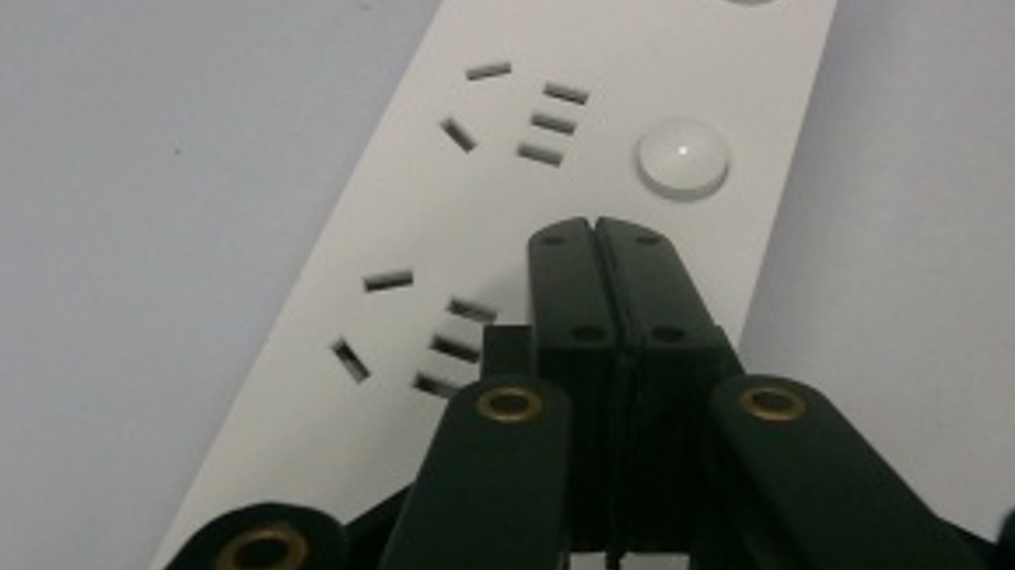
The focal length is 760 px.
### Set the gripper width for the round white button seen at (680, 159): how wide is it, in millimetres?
14

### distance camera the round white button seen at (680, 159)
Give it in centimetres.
12.1

